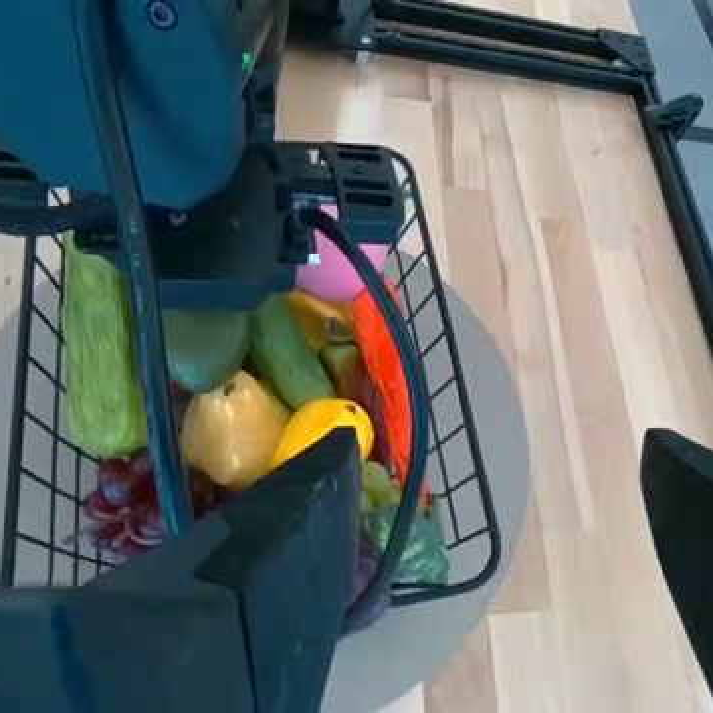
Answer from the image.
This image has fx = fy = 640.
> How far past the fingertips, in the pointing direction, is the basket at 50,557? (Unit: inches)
8.2 inches
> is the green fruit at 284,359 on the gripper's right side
No
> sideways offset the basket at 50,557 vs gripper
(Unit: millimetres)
Left: 234 millimetres
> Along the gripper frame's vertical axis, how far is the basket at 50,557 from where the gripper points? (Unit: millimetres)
Down: 187 millimetres
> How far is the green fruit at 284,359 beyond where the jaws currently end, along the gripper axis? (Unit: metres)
0.263 metres
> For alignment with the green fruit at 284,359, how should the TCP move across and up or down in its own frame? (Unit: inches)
Left: 3.9 inches, down: 3.2 inches
